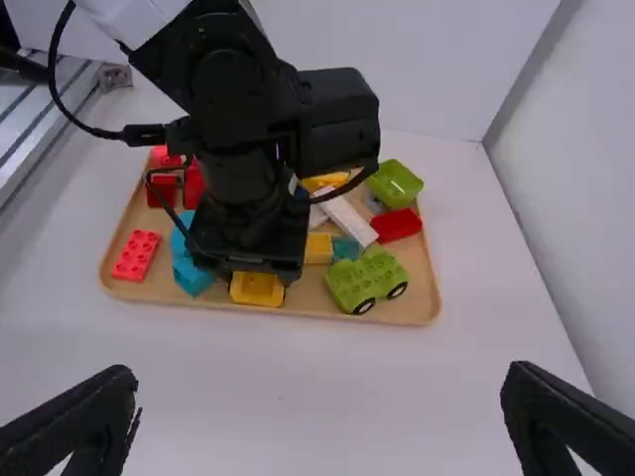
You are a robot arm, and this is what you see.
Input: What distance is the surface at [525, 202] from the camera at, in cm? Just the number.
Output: 62.5
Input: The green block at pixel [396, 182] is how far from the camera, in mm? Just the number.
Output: 540
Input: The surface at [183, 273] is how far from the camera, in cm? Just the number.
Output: 39.7
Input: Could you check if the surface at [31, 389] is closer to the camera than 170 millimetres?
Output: No
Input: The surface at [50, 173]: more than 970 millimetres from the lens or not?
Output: No
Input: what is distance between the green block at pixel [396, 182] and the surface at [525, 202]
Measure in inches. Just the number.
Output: 9.5
